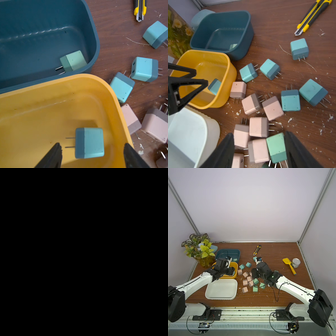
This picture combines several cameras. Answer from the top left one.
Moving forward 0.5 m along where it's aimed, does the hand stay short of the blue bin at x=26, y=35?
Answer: no
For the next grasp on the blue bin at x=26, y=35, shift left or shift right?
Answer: left
